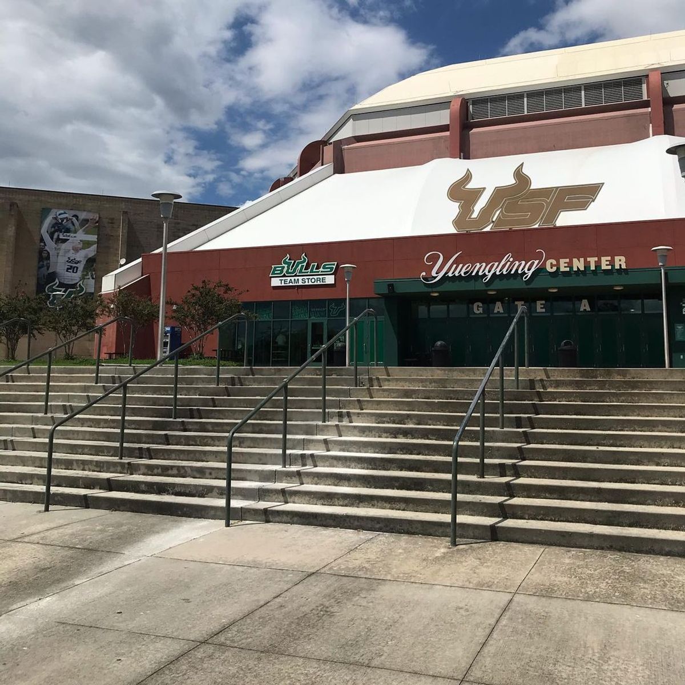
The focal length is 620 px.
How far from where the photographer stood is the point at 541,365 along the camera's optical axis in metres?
23.8

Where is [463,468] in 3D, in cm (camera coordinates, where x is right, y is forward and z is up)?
(150, 775, -157)

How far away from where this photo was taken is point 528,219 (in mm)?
25797

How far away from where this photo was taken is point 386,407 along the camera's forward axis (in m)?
9.80

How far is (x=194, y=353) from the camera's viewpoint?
2225 cm

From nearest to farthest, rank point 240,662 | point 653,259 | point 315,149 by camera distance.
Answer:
1. point 240,662
2. point 653,259
3. point 315,149

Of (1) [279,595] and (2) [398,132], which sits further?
(2) [398,132]

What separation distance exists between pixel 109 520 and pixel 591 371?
7349 mm

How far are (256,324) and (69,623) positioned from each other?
77.1 ft

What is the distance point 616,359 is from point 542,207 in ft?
23.5

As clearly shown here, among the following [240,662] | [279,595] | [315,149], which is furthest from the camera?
[315,149]

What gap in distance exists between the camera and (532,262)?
2295 centimetres

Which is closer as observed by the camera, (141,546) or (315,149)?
(141,546)

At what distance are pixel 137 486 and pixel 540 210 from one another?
72.3 feet

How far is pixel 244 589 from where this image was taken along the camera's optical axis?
518 cm

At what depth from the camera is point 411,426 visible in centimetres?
900

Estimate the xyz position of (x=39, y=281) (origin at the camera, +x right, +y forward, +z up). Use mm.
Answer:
(-24360, 50156, 4936)

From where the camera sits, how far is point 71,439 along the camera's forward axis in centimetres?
1048

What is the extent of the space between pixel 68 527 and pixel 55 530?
156 mm

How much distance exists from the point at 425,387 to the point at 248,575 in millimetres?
5389

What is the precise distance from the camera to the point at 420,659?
386cm

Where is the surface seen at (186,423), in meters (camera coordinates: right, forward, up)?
(-2.56, 10.24, -1.33)

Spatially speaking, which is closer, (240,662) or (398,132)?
(240,662)
